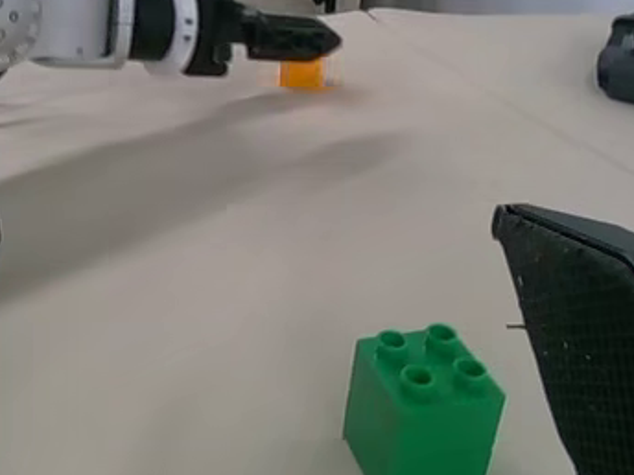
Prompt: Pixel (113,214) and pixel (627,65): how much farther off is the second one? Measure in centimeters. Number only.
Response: 21.4

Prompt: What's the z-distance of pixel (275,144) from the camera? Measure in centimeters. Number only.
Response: 43.5

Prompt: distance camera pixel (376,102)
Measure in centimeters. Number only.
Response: 51.5

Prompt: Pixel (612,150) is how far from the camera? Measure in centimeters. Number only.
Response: 47.7

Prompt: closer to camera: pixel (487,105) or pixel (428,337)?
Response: pixel (428,337)

